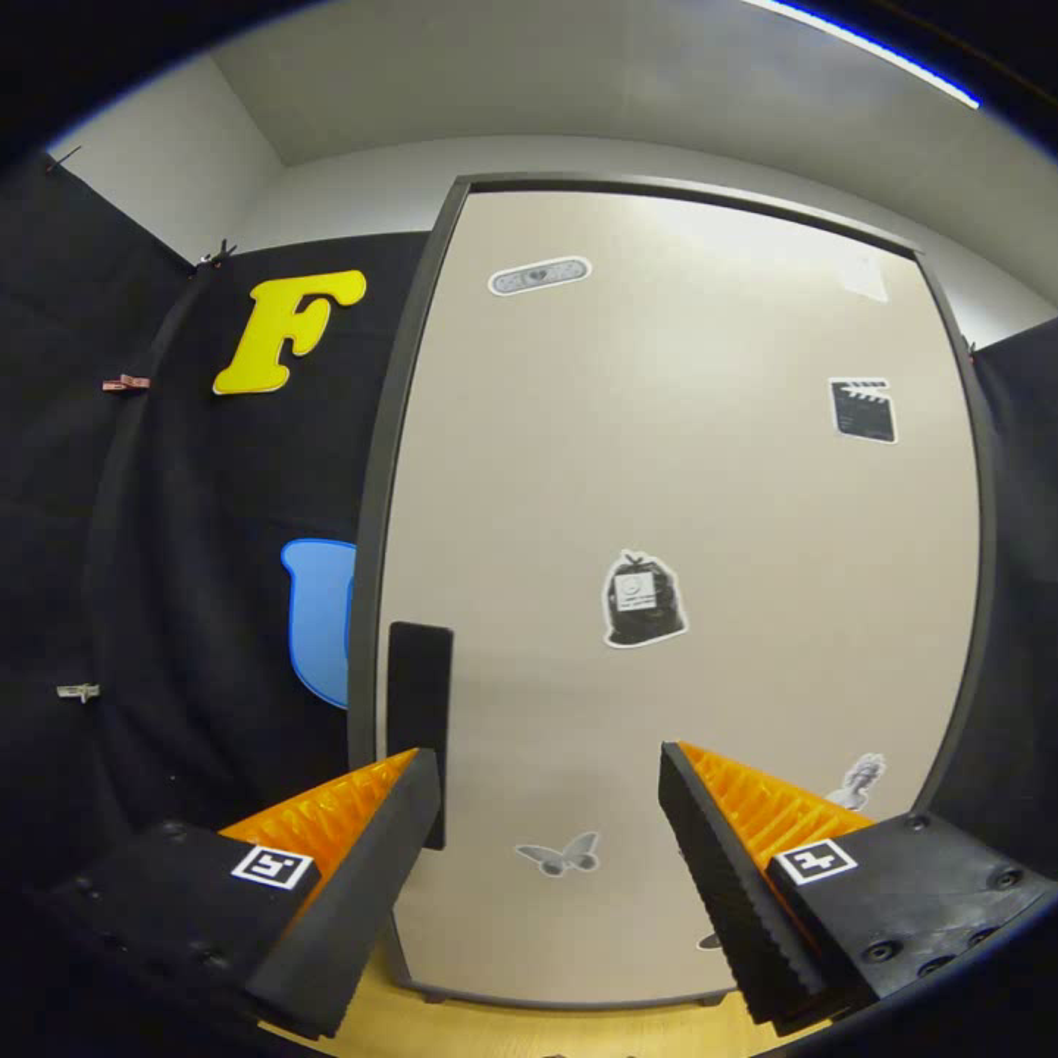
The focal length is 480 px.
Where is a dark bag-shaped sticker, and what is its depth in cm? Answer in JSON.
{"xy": [647, 619], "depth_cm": 23.0}
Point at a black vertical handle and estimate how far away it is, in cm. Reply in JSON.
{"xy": [418, 641], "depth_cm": 23.4}
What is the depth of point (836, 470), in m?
0.221
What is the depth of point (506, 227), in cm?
24.5
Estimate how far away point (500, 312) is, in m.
0.243
